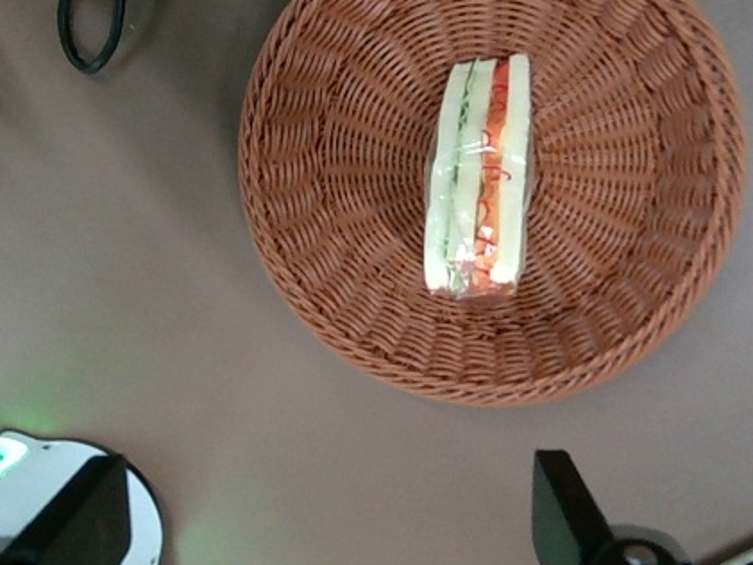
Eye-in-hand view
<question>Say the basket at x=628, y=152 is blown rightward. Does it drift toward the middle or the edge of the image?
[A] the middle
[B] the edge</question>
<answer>B</answer>
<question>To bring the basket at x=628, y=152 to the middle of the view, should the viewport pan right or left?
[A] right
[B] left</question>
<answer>A</answer>
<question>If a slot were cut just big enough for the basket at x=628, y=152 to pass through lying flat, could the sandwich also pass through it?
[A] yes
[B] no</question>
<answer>A</answer>
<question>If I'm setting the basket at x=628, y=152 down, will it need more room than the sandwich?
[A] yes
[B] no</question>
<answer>A</answer>
